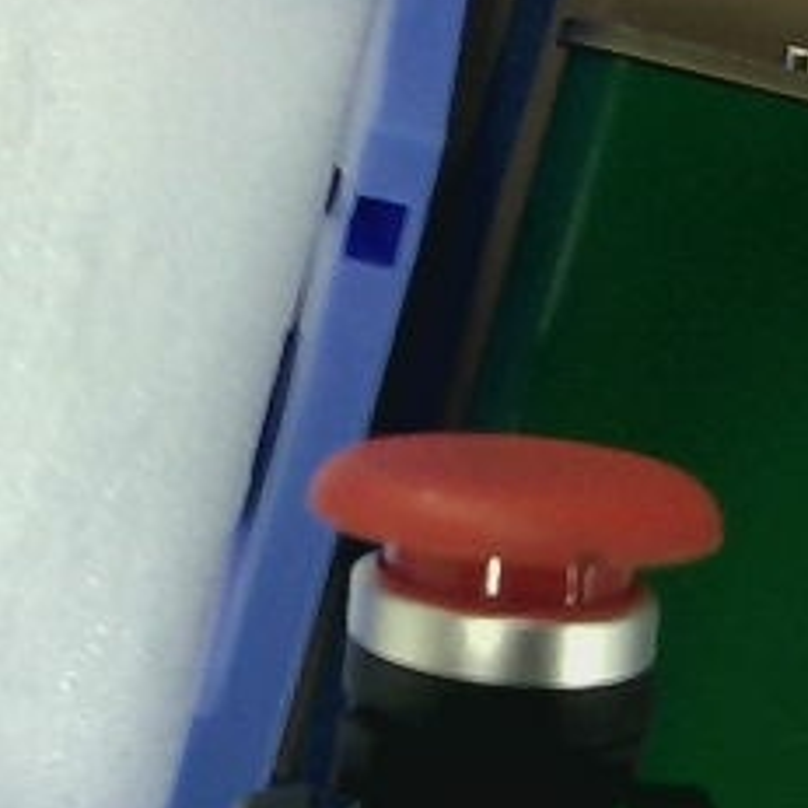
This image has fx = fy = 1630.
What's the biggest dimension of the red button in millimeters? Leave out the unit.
37
